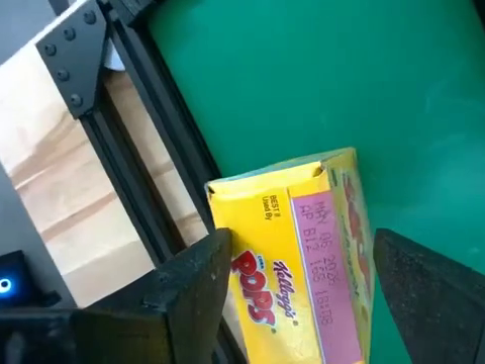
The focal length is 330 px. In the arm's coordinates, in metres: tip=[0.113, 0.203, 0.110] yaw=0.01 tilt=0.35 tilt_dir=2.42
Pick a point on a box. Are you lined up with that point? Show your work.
Box: at (289, 206)
Spot straight below the gripper: (303, 242)
Gap right in the image ~ -0.003 m
Gap up in the image ~ 0.013 m
Image right, in the arm's axes = (cos(yaw), sin(yaw)) = (cos(0.01), sin(0.01)) = (1.000, 0.010)
Image up, in the arm's axes = (-sin(yaw), cos(yaw)) = (-0.010, 1.000)
Move = gap right * image right + gap up * image up = -0.003 * (1.000, 0.010) + 0.013 * (-0.010, 1.000) = (-0.003, 0.013) m
Goal = tip + move = (0.113, 0.203) + (-0.003, 0.013) = (0.110, 0.216) m
Distance to move = sqrt((-0.003)**2 + 0.013**2) = 0.013 m
Lined up (within 0.02 m)? 0.013 < 0.02, so yes
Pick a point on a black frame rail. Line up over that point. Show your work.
Black frame rail: at (105, 20)
Spot straight below the gripper: (303, 242)
Gap right in the image ~ -0.154 m
Gap up in the image ~ 0.118 m
Image right, in the arm's axes = (cos(yaw), sin(yaw)) = (cos(0.01), sin(0.01)) = (1.000, 0.010)
Image up, in the arm's axes = (-sin(yaw), cos(yaw)) = (-0.010, 1.000)
Move = gap right * image right + gap up * image up = -0.154 * (1.000, 0.010) + 0.118 * (-0.010, 1.000) = (-0.155, 0.116) m
Goal = tip + move = (0.113, 0.203) + (-0.155, 0.116) = (-0.042, 0.319) m
Distance to move = sqrt((-0.155)**2 + 0.116**2) = 0.194 m
Already lined up (within 0.02 m)? 0.194 >= 0.02, so no
